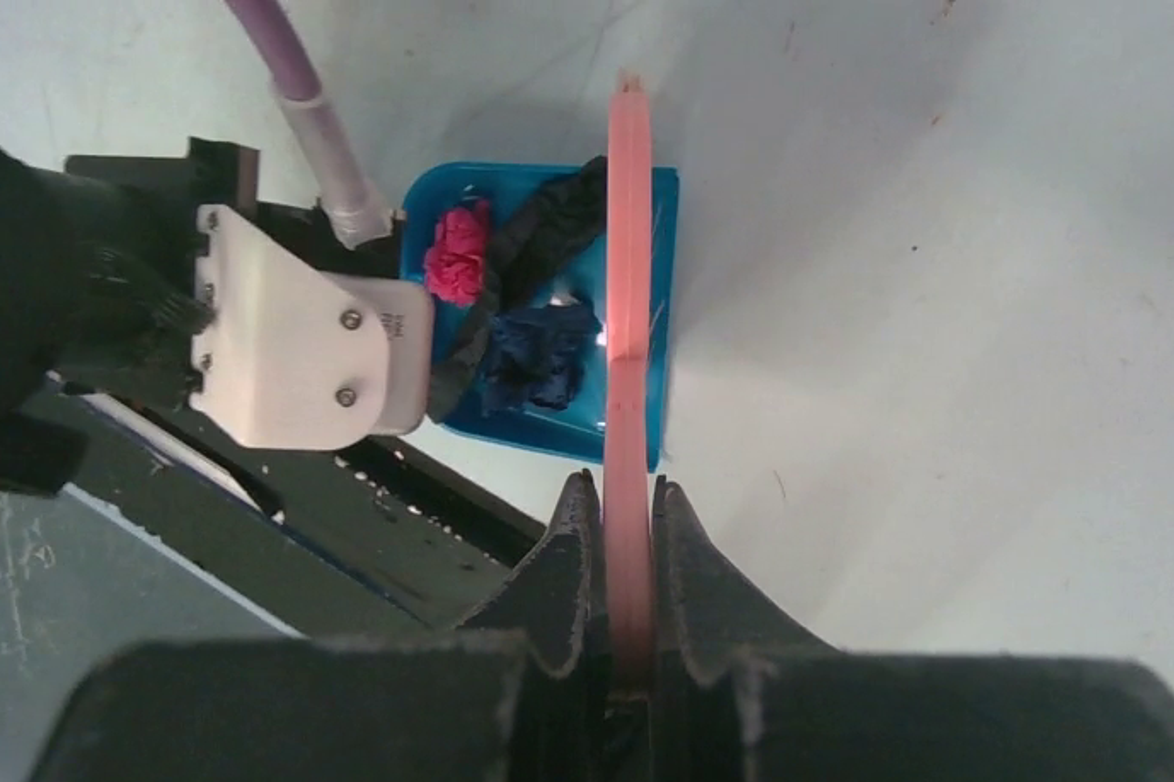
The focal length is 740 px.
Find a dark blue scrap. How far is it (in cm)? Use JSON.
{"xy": [542, 336], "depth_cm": 30.0}
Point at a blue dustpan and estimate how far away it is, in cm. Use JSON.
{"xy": [563, 433], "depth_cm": 32.6}
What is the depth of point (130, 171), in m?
0.217
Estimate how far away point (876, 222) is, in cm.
26.9
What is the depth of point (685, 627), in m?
0.079
